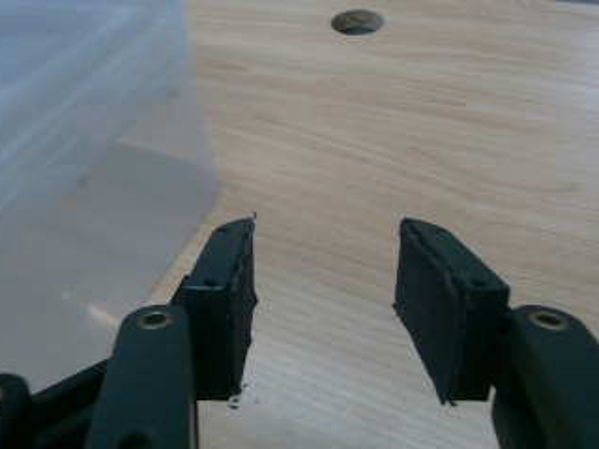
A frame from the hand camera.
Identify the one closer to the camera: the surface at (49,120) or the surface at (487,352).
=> I'd say the surface at (487,352).
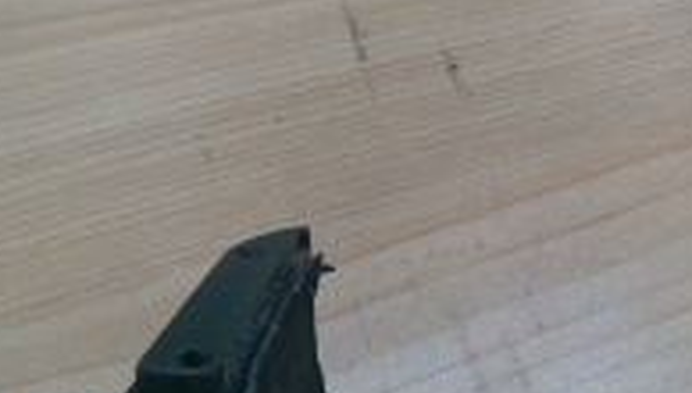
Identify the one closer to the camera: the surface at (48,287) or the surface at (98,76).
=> I'd say the surface at (48,287).
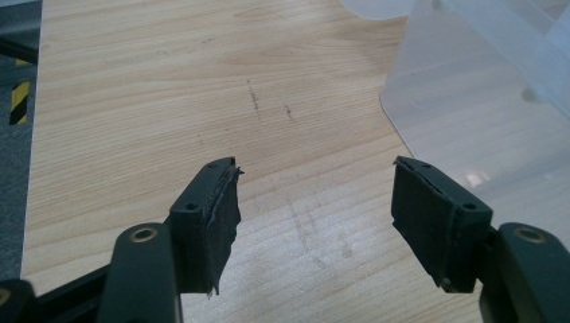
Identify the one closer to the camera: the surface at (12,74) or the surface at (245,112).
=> I'd say the surface at (245,112).
